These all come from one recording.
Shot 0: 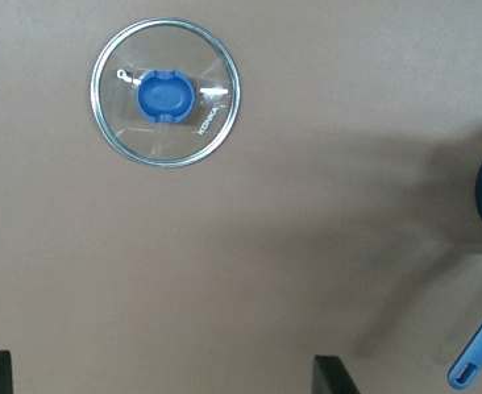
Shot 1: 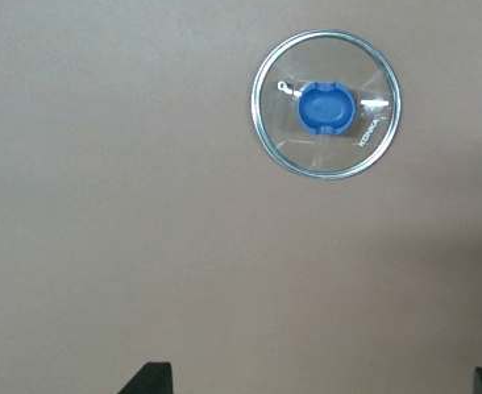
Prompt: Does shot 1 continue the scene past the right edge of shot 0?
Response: no

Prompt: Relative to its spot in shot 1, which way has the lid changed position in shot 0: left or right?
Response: left

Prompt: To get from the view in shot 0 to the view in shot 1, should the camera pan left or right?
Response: left

